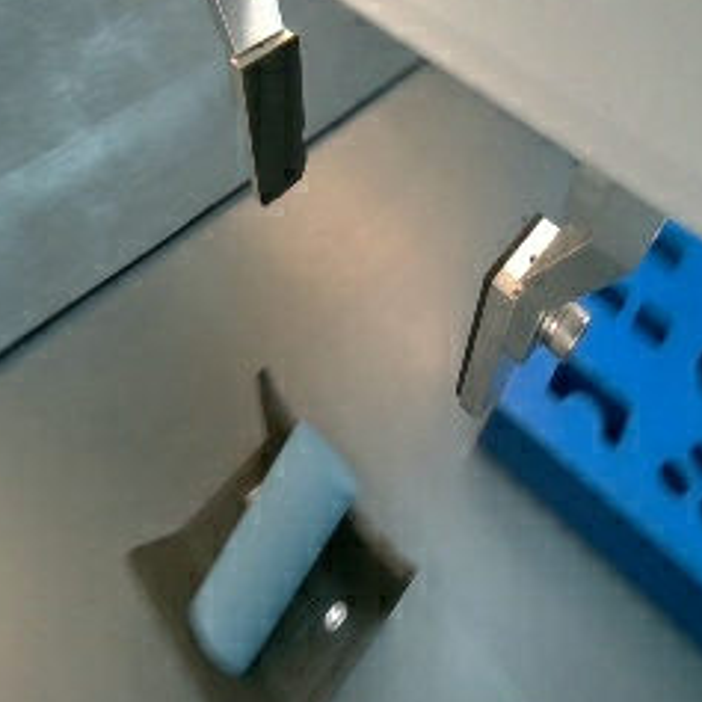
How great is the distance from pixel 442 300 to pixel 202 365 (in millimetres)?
200

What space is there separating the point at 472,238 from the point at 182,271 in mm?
258

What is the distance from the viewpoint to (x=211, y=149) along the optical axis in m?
0.41

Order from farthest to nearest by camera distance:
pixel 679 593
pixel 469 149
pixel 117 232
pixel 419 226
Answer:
pixel 469 149 > pixel 419 226 > pixel 117 232 > pixel 679 593

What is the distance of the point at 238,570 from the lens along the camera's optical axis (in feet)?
0.80

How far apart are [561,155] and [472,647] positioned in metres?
0.38

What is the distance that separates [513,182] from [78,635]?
0.46 meters

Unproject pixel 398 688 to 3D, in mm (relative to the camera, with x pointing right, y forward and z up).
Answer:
(28, 272, -151)

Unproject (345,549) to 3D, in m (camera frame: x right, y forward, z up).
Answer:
(-0.004, 0.285, -0.092)

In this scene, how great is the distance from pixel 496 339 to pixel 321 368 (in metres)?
0.25

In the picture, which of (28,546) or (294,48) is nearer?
(294,48)

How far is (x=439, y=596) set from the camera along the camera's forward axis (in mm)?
296

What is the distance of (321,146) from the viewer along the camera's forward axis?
462 millimetres

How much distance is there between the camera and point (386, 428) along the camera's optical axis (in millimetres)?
342

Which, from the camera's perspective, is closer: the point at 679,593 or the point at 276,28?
the point at 276,28

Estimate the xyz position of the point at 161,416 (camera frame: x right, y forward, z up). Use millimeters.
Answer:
(-136, 330, -35)

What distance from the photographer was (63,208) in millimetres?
348

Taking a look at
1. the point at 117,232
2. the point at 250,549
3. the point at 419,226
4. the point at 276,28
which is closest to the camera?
the point at 276,28

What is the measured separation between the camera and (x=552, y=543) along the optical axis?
0.32m

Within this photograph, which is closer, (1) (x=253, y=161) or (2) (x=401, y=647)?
(1) (x=253, y=161)

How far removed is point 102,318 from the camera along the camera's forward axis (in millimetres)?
359

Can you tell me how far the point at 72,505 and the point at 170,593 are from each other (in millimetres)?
97

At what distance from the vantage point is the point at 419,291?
0.40m
